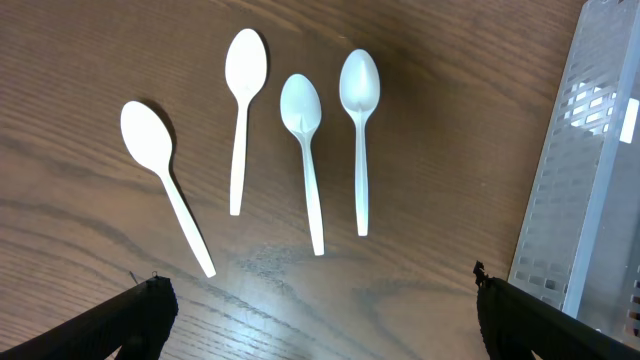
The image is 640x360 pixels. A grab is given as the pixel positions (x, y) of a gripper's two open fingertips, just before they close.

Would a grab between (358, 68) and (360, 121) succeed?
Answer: No

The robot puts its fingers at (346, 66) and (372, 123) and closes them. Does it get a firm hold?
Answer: No

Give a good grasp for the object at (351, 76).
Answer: [[328, 99], [389, 88]]

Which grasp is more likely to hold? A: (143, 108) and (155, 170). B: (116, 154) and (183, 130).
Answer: B

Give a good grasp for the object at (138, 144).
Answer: [[118, 152], [179, 125]]

